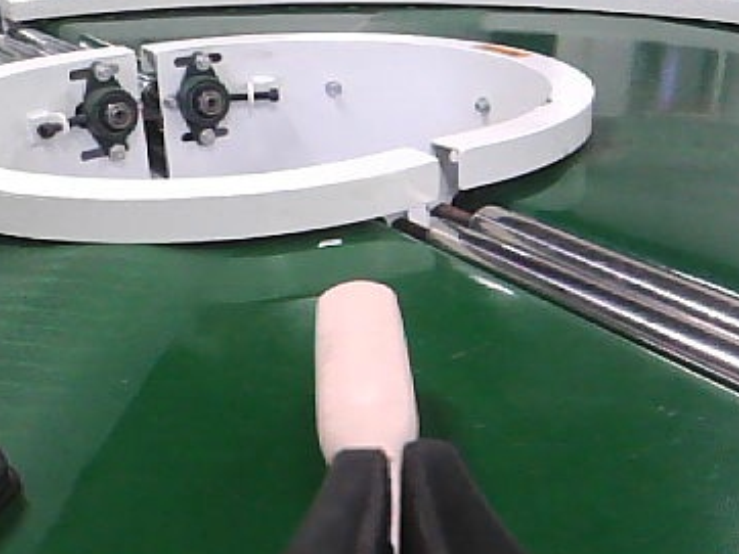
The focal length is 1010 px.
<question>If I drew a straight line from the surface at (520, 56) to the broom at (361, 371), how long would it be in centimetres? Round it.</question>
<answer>Straight line: 74 centimetres.</answer>
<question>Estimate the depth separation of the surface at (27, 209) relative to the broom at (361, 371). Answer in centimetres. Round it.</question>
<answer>My estimate is 28 centimetres.</answer>
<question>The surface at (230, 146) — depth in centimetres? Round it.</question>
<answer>It's 121 centimetres away.</answer>
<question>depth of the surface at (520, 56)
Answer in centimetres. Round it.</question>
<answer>Around 107 centimetres.</answer>
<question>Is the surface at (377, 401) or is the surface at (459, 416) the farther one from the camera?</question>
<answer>Farther: the surface at (459, 416)</answer>
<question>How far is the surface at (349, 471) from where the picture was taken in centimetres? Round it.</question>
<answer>The camera is 12 centimetres from the surface at (349, 471).</answer>
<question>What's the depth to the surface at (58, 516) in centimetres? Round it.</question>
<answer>Around 42 centimetres.</answer>
